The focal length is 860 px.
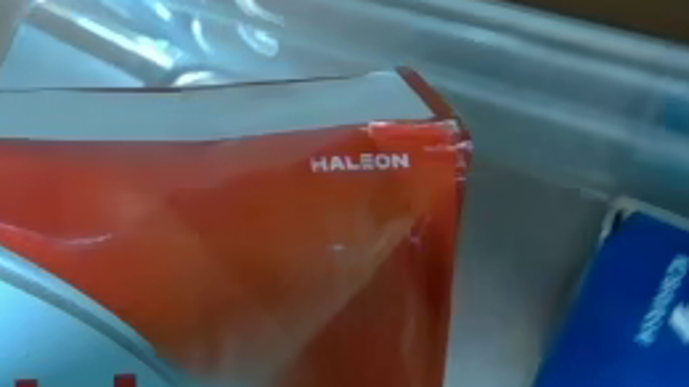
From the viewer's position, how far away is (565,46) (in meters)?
0.201

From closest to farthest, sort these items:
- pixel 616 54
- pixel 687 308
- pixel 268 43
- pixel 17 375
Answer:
pixel 17 375 → pixel 687 308 → pixel 616 54 → pixel 268 43

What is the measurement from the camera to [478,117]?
21.1 centimetres

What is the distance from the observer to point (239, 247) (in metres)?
0.074

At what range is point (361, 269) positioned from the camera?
7.8cm

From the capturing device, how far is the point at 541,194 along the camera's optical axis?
20.7 centimetres

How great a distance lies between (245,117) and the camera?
7.8 cm

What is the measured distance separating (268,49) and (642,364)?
0.110 metres

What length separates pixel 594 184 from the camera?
20.4 cm

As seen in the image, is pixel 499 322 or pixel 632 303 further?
pixel 499 322

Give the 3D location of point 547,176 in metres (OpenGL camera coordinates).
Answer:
(0.044, 0.004, -0.207)

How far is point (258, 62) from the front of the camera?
0.222 meters

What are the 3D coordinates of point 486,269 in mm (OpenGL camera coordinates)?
(31, -17, -208)

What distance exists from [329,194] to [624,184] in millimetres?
139

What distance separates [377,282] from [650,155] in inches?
5.33

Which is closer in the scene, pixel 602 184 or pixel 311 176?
pixel 311 176

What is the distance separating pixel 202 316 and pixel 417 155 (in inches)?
0.91

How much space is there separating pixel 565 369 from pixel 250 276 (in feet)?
0.368

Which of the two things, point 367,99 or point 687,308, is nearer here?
point 367,99

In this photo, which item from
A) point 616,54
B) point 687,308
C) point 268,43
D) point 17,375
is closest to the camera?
point 17,375

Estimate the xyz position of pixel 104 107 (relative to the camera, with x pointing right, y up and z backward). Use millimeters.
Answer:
(-22, 8, -78)

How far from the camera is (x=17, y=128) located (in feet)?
0.236
